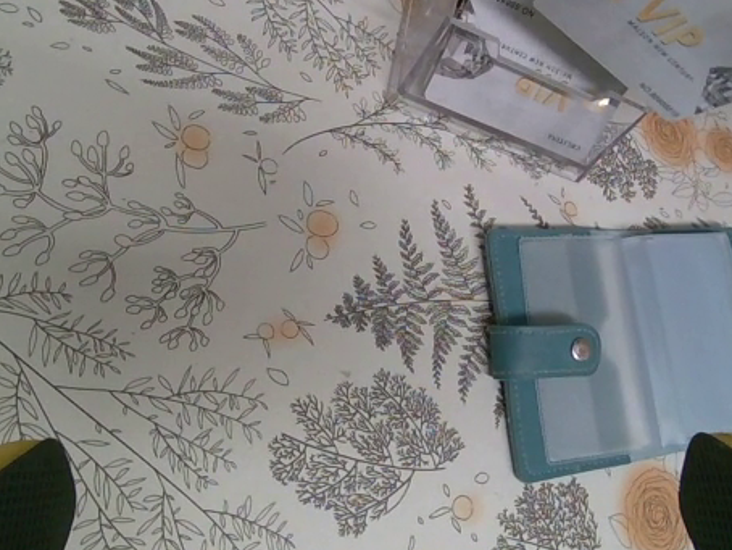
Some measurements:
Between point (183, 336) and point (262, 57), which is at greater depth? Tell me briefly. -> Between point (183, 336) and point (262, 57), the greater distance from the camera belongs to point (262, 57).
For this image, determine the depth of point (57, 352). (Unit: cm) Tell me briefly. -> From where the picture was taken, point (57, 352) is about 20.2 cm away.
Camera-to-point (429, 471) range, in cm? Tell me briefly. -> Measured from the camera, point (429, 471) is 24.3 cm away.
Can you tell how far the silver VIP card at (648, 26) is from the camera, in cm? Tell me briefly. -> In this image, the depth of the silver VIP card at (648, 26) is roughly 21.5 cm.
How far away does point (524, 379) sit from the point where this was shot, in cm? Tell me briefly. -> Point (524, 379) has a depth from the camera of 26.0 cm.
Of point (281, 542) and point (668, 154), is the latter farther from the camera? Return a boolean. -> true
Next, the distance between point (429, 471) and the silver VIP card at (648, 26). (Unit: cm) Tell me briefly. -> distance from point (429, 471) to the silver VIP card at (648, 26) is roughly 18.1 cm
